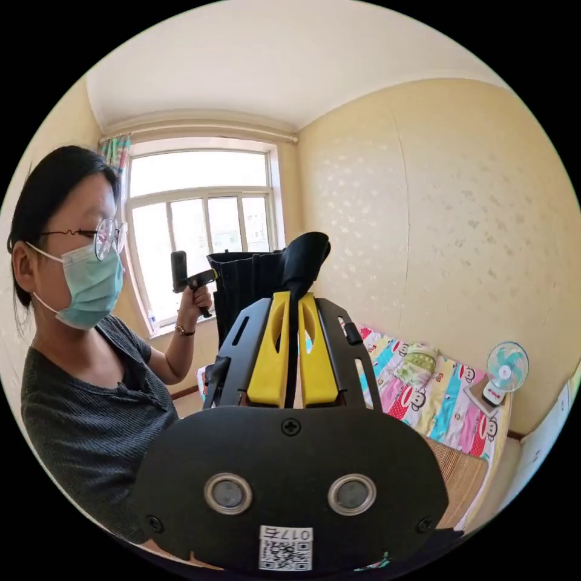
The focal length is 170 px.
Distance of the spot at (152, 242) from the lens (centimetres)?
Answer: The spot at (152, 242) sits about 122.9 centimetres away.
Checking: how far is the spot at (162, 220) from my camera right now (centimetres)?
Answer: Depth: 123.4 centimetres.
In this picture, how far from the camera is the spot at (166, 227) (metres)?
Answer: Depth: 1.276 metres.
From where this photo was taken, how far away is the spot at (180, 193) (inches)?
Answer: It's roughly 48.8 inches from the lens.
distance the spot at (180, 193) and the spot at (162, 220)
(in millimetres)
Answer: Just about 304 millimetres.
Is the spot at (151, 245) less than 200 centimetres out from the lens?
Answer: yes
